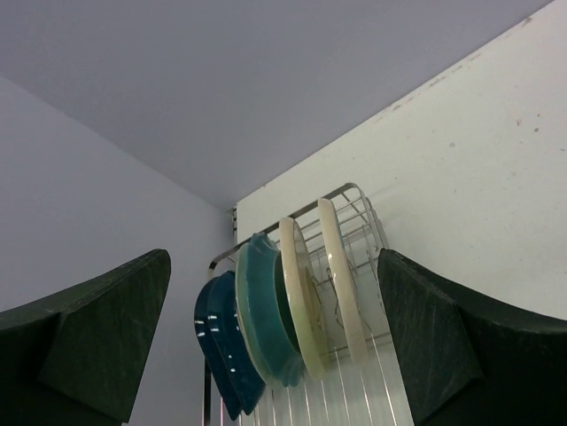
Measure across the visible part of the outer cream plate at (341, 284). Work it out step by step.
Real span ≈ 17.5 cm
Edge pixels: (324, 199), (361, 361)
Span in the image = √((361 - 324)² + (361 - 199)²) = 166 px
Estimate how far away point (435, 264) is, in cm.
46.4
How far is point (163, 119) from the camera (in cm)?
62.7
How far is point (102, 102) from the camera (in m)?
0.588
